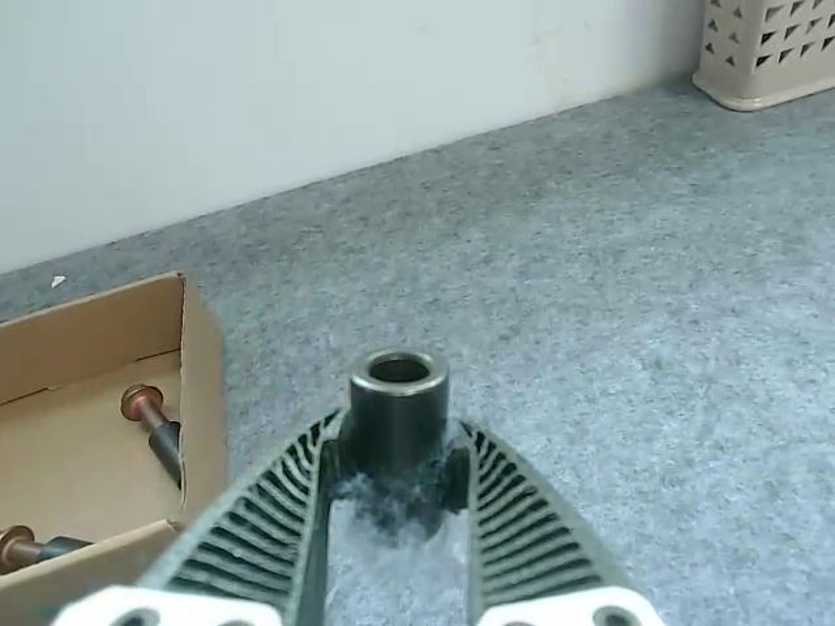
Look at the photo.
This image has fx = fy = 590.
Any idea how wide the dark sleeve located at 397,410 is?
1.8 centimeters

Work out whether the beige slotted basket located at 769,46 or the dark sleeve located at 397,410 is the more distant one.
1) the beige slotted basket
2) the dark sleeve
1) the beige slotted basket

